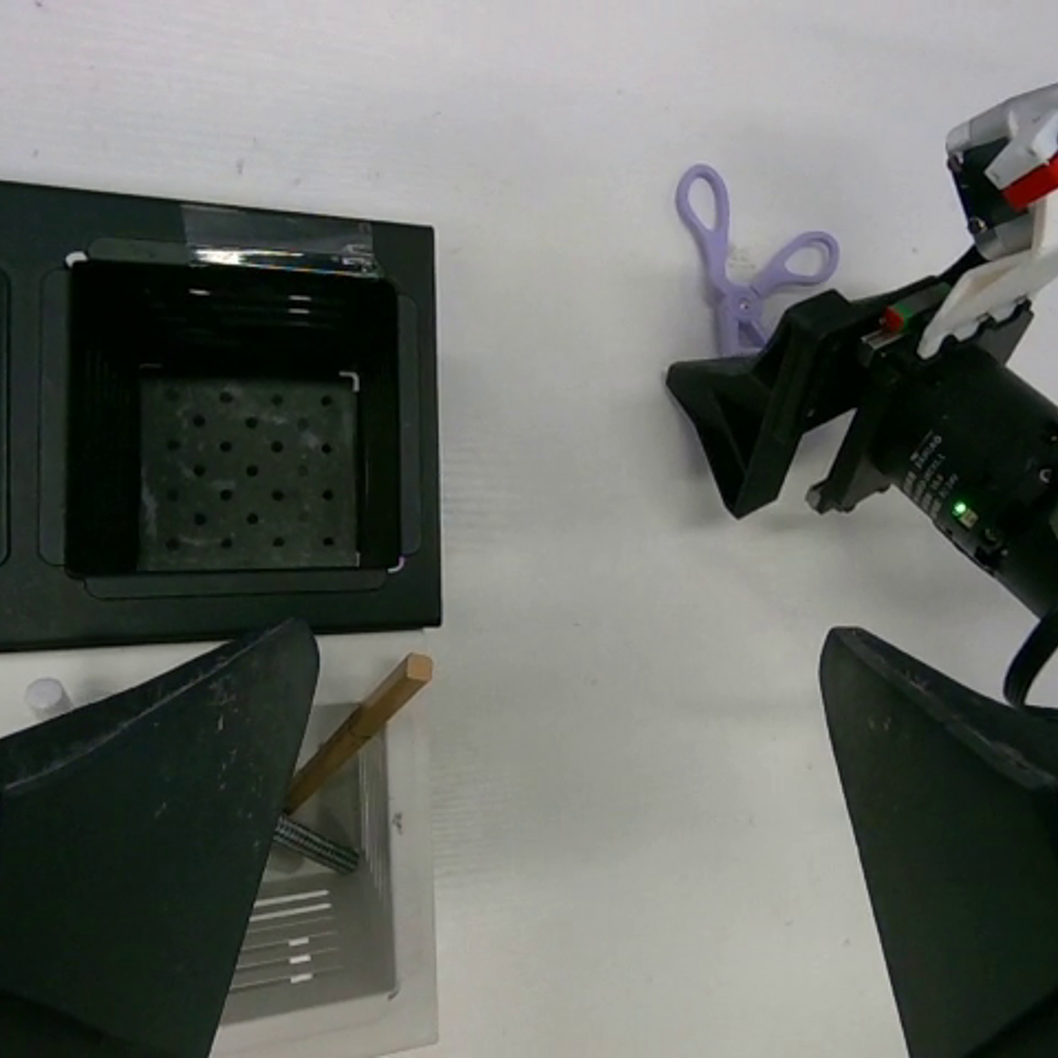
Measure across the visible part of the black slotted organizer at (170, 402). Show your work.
True span ≈ 10.3 cm
Opposite edges: (171, 203), (171, 638)
Apparent span = 638 − 203 = 435 px
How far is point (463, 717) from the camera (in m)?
0.352
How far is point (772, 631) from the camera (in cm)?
40.3
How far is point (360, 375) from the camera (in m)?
0.311
